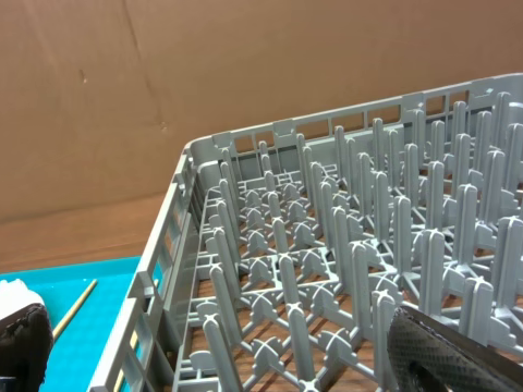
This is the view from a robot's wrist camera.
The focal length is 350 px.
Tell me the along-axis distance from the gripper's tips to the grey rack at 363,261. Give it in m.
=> 0.142m
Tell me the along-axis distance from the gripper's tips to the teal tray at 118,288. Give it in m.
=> 0.265m
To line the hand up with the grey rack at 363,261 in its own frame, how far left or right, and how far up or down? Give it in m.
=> right: 0.105m, down: 0.080m
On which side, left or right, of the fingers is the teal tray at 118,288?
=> left
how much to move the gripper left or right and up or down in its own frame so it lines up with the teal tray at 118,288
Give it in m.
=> left: 0.121m, down: 0.206m
